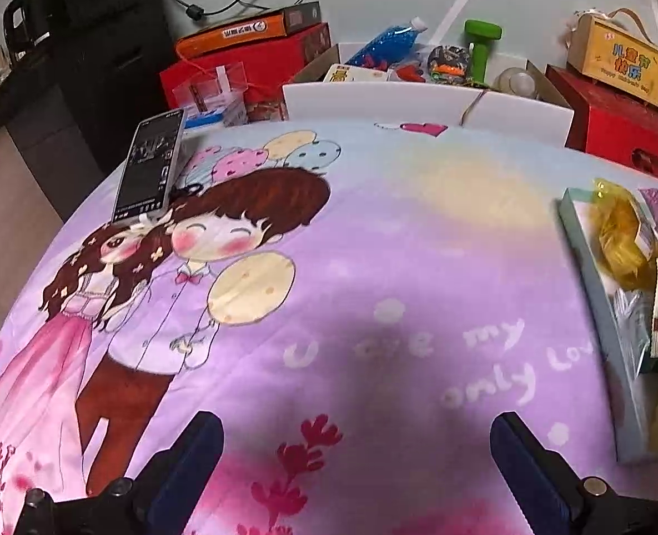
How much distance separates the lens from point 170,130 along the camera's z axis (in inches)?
14.50

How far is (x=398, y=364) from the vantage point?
0.622 ft

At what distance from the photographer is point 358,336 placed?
0.21 meters

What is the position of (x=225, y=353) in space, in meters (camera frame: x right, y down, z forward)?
(-0.068, 0.054, 0.210)

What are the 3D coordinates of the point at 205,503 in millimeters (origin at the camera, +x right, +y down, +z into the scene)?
(-72, 126, 147)

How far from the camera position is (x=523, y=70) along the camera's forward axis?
16.38 inches

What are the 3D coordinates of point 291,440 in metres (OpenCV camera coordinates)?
(-0.022, 0.093, 0.168)

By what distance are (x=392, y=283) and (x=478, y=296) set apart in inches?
2.35

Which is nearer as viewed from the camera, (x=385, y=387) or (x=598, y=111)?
(x=385, y=387)

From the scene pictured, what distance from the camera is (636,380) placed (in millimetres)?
146

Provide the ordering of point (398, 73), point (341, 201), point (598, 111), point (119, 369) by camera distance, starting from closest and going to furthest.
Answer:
point (119, 369) → point (341, 201) → point (598, 111) → point (398, 73)

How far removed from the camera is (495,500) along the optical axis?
128mm

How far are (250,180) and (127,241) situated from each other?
141mm

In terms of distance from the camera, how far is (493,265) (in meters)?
0.23

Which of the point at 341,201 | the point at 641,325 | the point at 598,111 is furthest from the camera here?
the point at 598,111

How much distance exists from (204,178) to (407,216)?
0.764 feet

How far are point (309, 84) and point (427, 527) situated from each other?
1.650 feet

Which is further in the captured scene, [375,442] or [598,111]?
[598,111]

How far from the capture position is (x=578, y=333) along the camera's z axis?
182mm

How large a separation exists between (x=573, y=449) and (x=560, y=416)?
2.2 cm

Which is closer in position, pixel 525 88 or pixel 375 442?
pixel 375 442

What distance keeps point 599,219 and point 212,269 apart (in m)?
0.33

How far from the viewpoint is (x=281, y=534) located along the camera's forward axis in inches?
5.24
